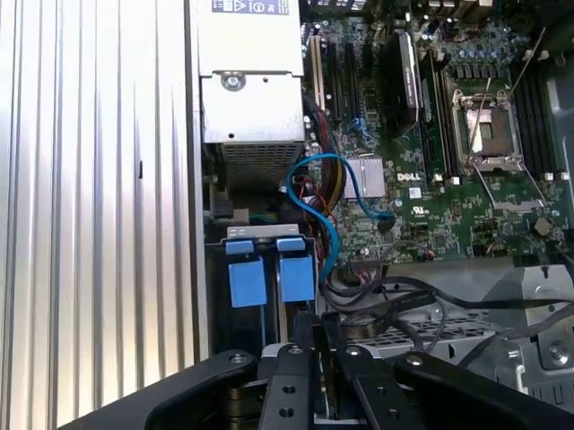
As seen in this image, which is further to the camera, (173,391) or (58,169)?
(58,169)

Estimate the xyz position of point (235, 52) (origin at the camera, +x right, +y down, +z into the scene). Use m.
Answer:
(-0.031, -0.103, 0.218)

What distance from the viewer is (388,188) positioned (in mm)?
376

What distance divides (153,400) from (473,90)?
0.449 metres

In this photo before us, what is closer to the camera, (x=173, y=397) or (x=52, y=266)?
(x=173, y=397)

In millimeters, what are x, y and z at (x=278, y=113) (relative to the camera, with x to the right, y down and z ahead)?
(-5, -65, 218)

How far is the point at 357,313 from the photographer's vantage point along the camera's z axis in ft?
1.153

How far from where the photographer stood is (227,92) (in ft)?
0.704

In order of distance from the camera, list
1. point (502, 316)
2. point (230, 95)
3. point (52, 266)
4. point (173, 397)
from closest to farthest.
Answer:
point (173, 397) < point (230, 95) < point (502, 316) < point (52, 266)

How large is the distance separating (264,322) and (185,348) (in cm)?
14.5

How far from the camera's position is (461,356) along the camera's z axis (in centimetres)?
27.9

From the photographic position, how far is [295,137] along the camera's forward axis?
0.217 m

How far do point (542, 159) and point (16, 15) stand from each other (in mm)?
590

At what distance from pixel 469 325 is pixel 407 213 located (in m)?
0.123

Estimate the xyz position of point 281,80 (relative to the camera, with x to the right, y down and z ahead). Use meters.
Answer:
(-0.003, -0.087, 0.221)

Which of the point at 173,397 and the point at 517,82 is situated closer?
the point at 173,397

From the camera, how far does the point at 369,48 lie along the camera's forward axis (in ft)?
1.288

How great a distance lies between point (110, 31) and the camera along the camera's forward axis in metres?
0.377

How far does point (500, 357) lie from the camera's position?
0.239 metres

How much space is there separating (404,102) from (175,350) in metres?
0.317

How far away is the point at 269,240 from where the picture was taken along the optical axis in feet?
0.720

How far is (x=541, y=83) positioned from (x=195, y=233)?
0.444 m

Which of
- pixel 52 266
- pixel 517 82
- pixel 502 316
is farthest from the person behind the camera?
pixel 517 82
